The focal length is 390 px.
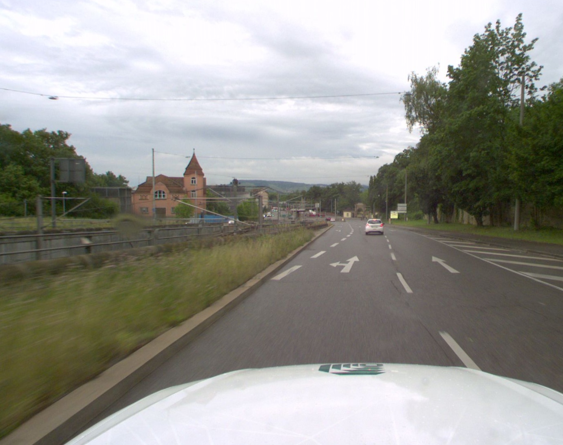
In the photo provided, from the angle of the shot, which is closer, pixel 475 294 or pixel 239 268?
pixel 475 294

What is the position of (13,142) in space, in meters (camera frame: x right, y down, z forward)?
(-37.31, -11.38, 63.32)

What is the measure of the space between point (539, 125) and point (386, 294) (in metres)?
18.1

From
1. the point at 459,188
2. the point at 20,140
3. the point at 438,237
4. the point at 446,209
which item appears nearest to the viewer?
the point at 438,237

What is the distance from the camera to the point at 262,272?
35.8 feet

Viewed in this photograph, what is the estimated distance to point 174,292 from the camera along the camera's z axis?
6.56 metres

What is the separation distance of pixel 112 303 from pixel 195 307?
119cm

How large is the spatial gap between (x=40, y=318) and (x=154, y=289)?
1.72 metres

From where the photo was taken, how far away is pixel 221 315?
258 inches

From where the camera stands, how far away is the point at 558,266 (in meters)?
10.9

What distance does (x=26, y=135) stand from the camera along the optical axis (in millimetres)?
69277

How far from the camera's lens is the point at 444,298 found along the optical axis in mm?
7053

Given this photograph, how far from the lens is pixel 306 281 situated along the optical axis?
9998mm

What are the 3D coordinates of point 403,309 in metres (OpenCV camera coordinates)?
(2.10, 1.44, 6.42)

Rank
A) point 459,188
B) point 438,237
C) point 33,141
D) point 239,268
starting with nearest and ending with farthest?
point 239,268 < point 438,237 < point 459,188 < point 33,141

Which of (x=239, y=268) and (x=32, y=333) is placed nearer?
(x=32, y=333)

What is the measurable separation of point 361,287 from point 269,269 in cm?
351

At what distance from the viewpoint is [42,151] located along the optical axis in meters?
67.2

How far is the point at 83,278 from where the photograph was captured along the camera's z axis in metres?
7.36

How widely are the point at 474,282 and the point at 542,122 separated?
52.1 feet

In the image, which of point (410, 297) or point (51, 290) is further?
point (410, 297)

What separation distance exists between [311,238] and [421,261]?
47.8ft

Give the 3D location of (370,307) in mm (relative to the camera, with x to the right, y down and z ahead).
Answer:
(1605, 1464, 6765)
